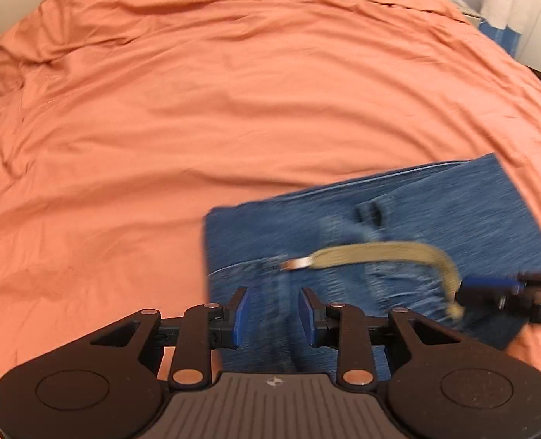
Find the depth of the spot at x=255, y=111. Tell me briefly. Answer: 36.7 centimeters from the camera.
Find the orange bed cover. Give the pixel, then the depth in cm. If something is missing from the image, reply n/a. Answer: x=195, y=101, 37.8 centimeters
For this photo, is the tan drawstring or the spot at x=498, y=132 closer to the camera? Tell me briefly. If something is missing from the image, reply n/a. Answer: I'd say the tan drawstring.
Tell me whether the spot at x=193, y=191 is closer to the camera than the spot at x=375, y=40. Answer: yes
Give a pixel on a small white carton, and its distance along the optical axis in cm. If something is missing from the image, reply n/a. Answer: n/a
